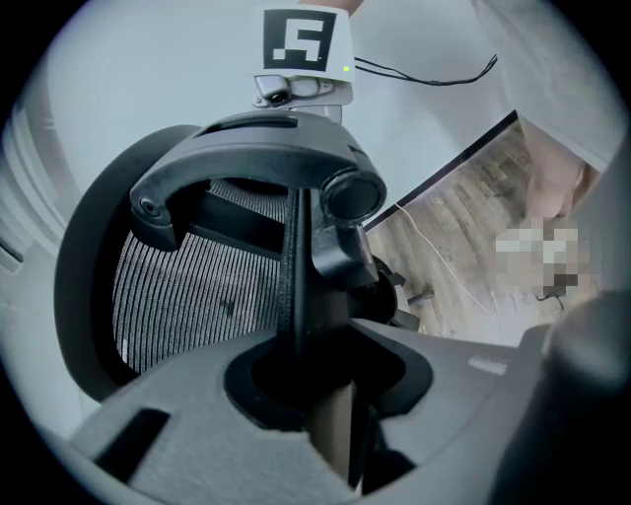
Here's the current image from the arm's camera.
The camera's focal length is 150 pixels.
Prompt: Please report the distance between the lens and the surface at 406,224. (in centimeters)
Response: around 103.0 centimeters

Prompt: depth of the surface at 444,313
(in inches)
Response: around 26.8 inches

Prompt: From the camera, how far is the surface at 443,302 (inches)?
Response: around 27.6 inches

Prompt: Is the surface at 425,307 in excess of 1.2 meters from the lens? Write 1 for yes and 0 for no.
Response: 0

